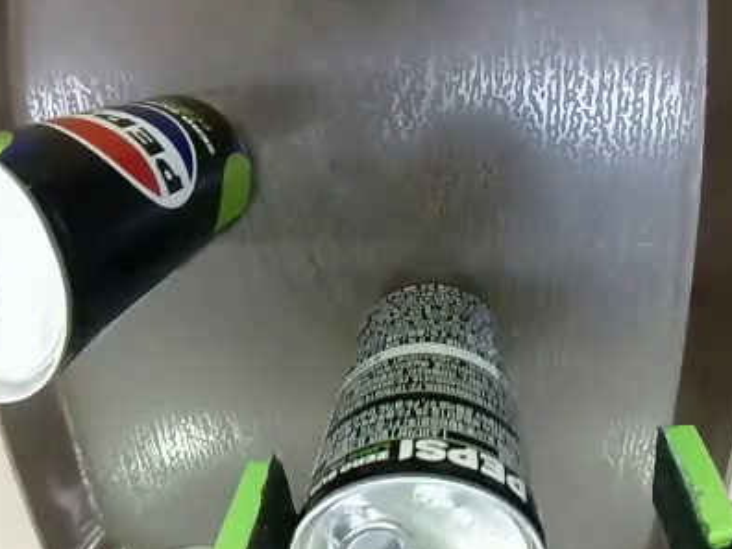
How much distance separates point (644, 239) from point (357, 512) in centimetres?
14.7

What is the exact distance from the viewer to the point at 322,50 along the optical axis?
0.208m

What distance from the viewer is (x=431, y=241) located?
0.224m

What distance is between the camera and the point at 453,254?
225mm

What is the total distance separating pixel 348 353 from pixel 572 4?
14.4cm

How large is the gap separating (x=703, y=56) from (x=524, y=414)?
0.473 ft

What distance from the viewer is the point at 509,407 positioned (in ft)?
0.513

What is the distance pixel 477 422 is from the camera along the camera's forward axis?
13.7 cm

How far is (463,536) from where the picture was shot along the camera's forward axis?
121mm

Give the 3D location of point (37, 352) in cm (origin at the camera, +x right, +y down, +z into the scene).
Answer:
(-6.4, 1.5, 11.9)

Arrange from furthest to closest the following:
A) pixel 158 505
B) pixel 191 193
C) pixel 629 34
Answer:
pixel 158 505 → pixel 629 34 → pixel 191 193

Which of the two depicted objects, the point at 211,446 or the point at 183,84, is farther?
the point at 211,446

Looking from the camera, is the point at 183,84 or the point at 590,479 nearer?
the point at 183,84

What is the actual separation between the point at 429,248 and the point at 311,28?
0.273ft

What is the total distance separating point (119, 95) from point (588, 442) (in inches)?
8.55

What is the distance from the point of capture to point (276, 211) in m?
0.227

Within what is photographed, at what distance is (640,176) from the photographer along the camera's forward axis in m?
0.208

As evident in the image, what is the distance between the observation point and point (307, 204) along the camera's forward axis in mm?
225

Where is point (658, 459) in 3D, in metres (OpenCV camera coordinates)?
(0.060, 0.039, 0.126)

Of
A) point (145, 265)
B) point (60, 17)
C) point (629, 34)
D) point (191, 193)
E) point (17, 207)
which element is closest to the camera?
point (17, 207)

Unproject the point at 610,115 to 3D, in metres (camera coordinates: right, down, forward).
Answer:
(0.079, -0.052, 0.202)

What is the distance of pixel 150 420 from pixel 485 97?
182mm

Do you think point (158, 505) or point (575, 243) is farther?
point (158, 505)
